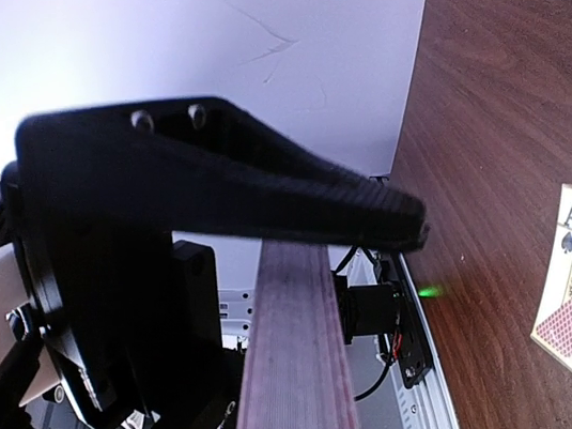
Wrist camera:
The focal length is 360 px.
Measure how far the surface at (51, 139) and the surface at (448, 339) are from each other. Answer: approx 351 mm
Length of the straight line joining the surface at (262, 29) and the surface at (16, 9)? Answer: Best guess: 332 mm.
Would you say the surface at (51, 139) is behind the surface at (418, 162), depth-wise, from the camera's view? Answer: nope
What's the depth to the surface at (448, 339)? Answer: 312 mm or so.
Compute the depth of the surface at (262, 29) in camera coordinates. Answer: 392 mm.
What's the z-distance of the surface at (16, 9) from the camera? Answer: 329 mm or so.
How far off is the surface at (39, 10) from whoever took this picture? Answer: That's 339 mm.
